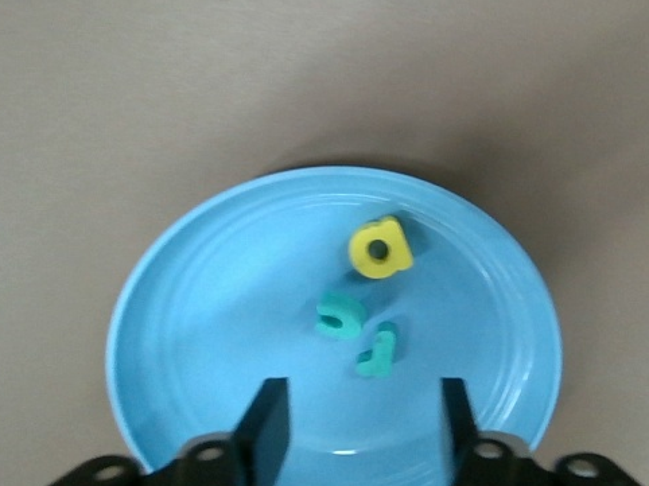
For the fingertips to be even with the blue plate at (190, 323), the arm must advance 3 in.
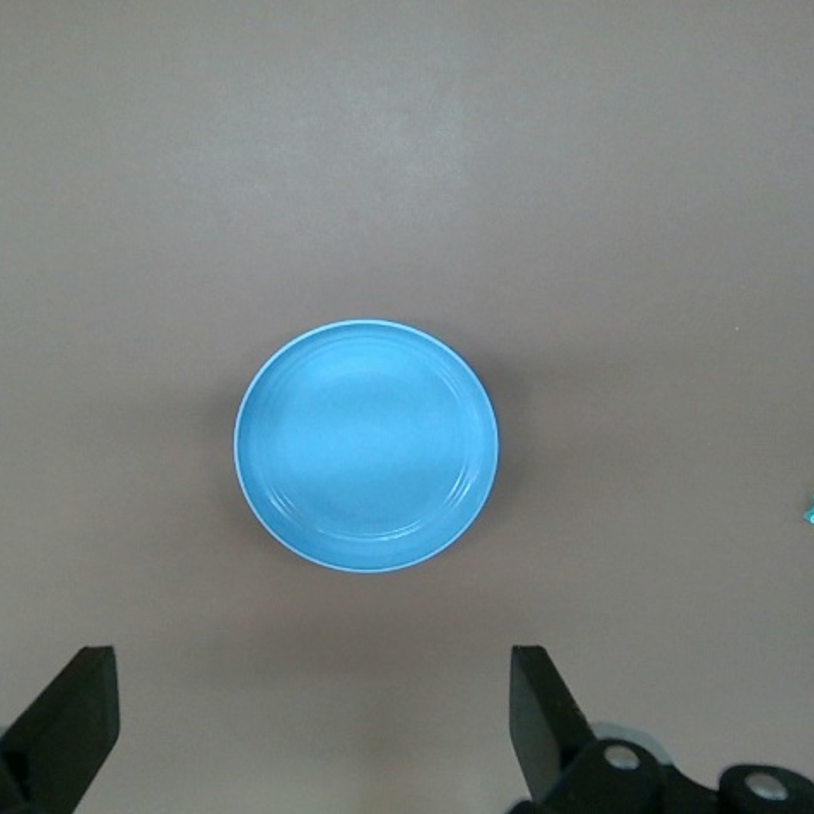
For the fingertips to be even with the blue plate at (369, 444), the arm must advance 14 in.
